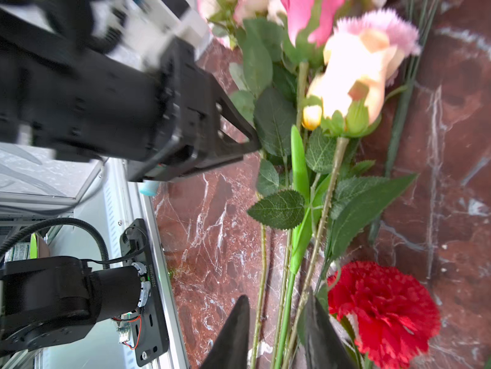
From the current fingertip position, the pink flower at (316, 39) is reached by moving 0.028 m right, 0.110 m up and 0.118 m forward.
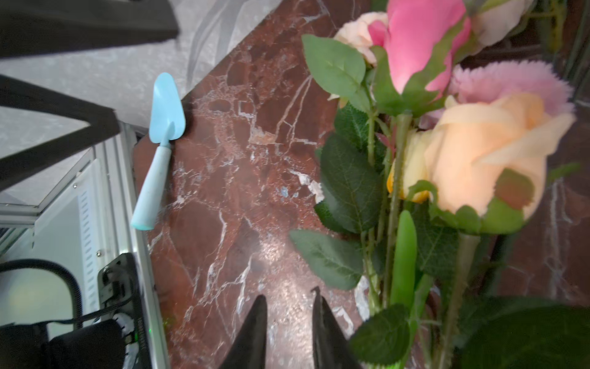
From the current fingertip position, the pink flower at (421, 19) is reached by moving 0.067 m right, 0.111 m up and 0.068 m forward.
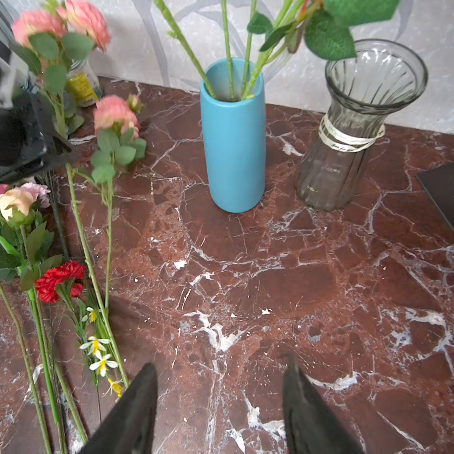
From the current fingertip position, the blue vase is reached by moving 0.014 m right, 0.060 m up and 0.240 m forward.
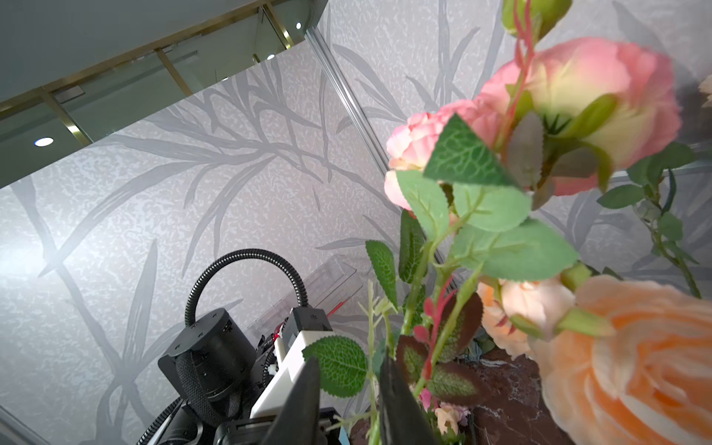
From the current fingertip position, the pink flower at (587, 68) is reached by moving 0.095 m right, 0.095 m up and 0.053 m forward.
